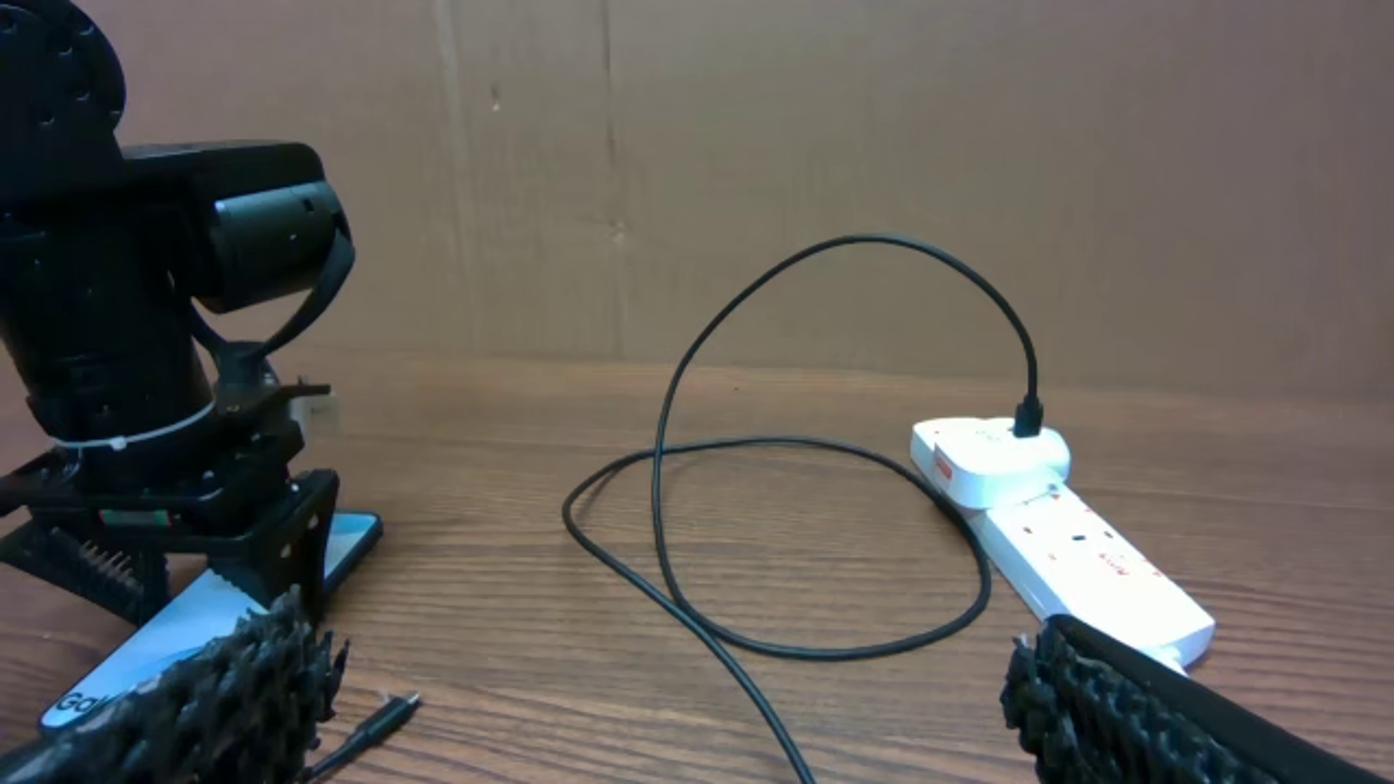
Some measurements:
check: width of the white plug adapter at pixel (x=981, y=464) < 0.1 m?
Yep.
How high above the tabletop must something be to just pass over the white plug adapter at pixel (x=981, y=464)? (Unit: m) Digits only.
0.058
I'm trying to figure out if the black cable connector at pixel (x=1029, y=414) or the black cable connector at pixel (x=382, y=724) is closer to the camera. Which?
black cable connector at pixel (x=382, y=724)
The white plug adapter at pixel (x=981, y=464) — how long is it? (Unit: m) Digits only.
0.081
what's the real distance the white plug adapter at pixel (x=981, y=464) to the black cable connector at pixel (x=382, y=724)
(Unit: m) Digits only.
0.312
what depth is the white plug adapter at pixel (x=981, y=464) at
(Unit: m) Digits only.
0.377
